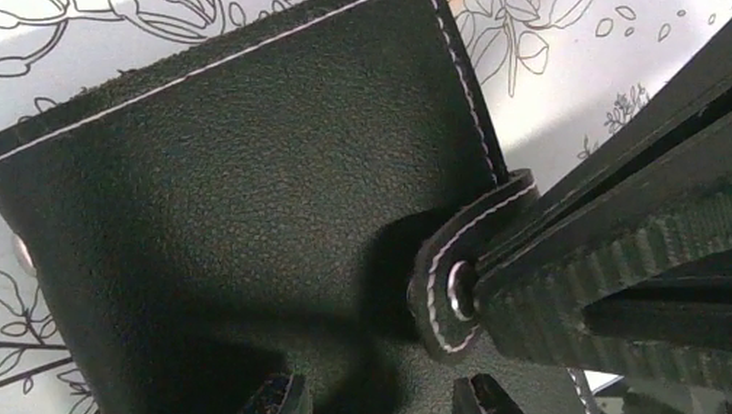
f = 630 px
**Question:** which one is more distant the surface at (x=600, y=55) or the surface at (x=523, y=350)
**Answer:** surface at (x=600, y=55)

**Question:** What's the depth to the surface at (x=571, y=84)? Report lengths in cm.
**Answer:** 14.3

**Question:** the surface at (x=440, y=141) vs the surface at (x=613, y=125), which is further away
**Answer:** surface at (x=613, y=125)

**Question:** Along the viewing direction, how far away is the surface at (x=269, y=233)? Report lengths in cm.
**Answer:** 9.4

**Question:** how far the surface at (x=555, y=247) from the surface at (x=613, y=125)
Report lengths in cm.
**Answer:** 6.9

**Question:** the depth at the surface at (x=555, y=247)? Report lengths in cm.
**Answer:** 9.3

